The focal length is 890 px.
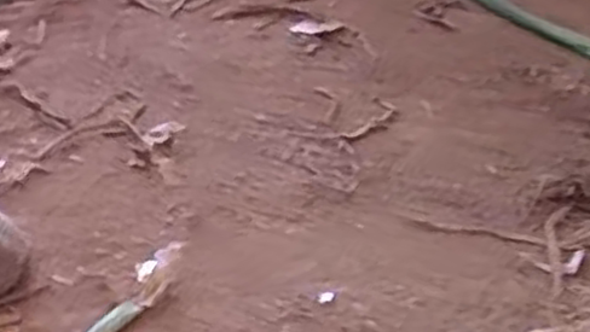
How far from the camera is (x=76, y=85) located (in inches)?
30.63

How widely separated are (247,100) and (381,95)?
0.117m

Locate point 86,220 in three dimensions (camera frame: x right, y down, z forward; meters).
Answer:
(-0.148, 0.039, 0.625)

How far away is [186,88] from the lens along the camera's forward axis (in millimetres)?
773

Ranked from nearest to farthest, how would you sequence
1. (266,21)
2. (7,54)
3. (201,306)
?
(201,306) < (7,54) < (266,21)

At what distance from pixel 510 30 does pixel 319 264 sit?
1.365 feet

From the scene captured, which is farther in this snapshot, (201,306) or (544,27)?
(544,27)

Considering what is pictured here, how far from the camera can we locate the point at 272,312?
55.7 centimetres

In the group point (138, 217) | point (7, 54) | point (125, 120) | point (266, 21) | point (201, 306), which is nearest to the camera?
point (201, 306)

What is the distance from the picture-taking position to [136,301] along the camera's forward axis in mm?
553

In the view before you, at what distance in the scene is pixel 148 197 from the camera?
647 mm

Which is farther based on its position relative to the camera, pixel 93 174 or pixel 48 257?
pixel 93 174

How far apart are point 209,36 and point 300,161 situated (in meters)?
0.220

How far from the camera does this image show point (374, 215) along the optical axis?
64.3 cm

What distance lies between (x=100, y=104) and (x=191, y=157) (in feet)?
0.388

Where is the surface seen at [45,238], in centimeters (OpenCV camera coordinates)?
(-17.2, 5.0, 60.7)

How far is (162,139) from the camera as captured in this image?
70.5 cm

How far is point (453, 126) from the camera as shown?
73.9cm

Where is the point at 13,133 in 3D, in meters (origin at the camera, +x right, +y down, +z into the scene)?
(-0.226, -0.026, 0.709)

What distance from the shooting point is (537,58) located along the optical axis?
0.841 m

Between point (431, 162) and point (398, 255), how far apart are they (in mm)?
118

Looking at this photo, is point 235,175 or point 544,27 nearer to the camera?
point 235,175

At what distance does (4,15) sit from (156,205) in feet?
1.145
